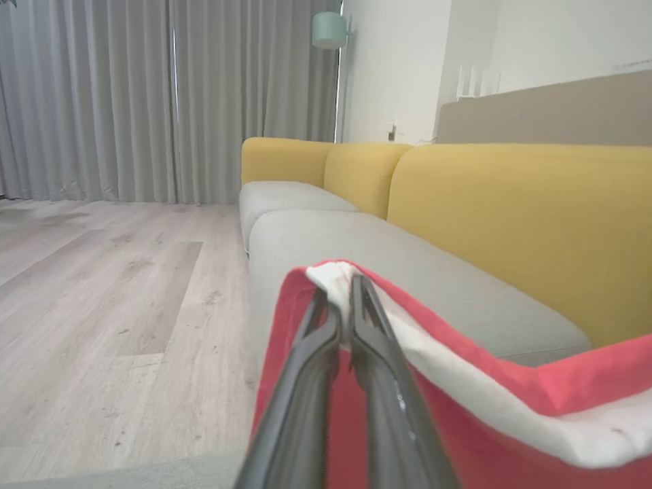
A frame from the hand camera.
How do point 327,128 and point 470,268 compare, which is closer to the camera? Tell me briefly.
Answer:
Looks like point 470,268.
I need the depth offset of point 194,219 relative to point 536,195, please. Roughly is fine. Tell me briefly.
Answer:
That's about 2.0 m.
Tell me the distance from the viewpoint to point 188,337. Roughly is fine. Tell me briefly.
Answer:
I'd say 1.1 m.
